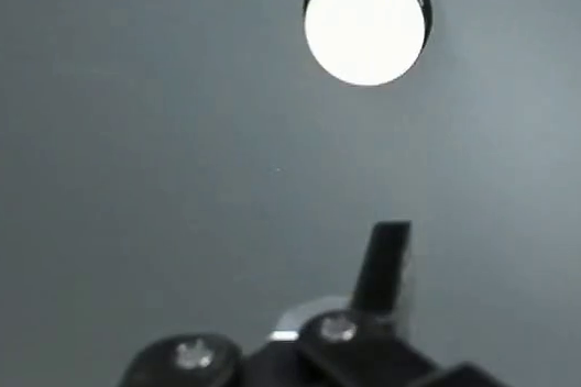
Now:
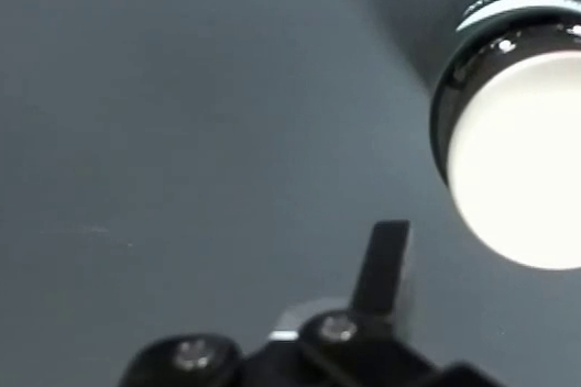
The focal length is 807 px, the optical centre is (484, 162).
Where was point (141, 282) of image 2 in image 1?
[120, 108]
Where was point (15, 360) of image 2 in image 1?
[31, 154]
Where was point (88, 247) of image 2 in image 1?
[87, 81]
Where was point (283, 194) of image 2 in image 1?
[218, 57]
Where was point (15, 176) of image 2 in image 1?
[44, 29]
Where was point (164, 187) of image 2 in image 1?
[141, 46]
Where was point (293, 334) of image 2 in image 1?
on the gripper
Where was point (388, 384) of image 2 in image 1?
on the gripper
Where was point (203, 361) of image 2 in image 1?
on the gripper
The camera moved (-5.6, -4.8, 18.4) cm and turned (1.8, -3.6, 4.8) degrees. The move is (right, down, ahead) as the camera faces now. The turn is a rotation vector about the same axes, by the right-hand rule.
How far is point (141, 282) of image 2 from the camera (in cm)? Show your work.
Match in image 1: (120, 108)
Lens distortion: small
With the camera's turn undone = (120, 108) rotated by (-1.8, 3.6, -4.8) degrees = (178, 162)
Parallax in y = 162 − 282 = -120 px
Pixels from centre = 162 − 162 = 0 px
Depth = (focal length × move down − pixels from centre × move ahead) ÷ parallax = (807 × (-4.8) − 0 × 18.4) ÷ (-120) = (-3873.6 − 0) ÷ (-120) = -3873.6 ÷ (-120) = 32.3 cm
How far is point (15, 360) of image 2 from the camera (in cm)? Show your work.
Match in image 1: (31, 154)
Lens distortion: small
With the camera's turn undone = (31, 154) rotated by (-1.8, 3.6, -4.8) degrees = (97, 214)
Parallax in y = 214 − 360 = -146 px
Pixels from centre = 214 − 162 = 52 px
Depth = (focal length × move down − pixels from centre × move ahead) ÷ parallax = (807 × (-4.8) − 52 × 18.4) ÷ (-146) = (-3873.6 − 956.8) ÷ (-146) = -4830.4 ÷ (-146) = 33.1 cm
